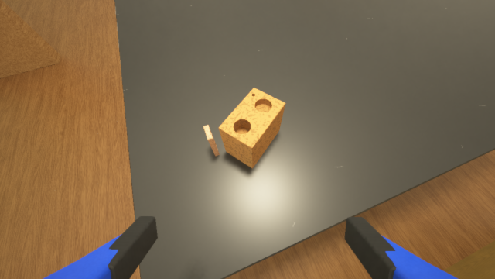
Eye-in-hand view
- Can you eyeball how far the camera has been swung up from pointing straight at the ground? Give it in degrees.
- Roughly 28 deg.
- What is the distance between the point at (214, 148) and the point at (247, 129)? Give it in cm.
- Roughly 5.7 cm.
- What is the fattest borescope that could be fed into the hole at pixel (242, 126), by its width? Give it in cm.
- Roughly 2.3 cm.
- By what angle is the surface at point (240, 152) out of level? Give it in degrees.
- Roughly 90 deg.
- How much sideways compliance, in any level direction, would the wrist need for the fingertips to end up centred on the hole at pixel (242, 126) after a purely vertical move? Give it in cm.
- Roughly 12.1 cm.
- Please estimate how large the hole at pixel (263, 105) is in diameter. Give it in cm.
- Roughly 2.4 cm.
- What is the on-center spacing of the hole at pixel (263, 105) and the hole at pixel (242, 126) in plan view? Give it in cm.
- Roughly 4.3 cm.
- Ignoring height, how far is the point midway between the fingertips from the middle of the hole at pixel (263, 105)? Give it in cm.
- Roughly 15.4 cm.
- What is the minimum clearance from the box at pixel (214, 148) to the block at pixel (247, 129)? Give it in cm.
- Roughly 1.1 cm.
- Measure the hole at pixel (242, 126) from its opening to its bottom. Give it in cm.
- Roughly 2.2 cm.
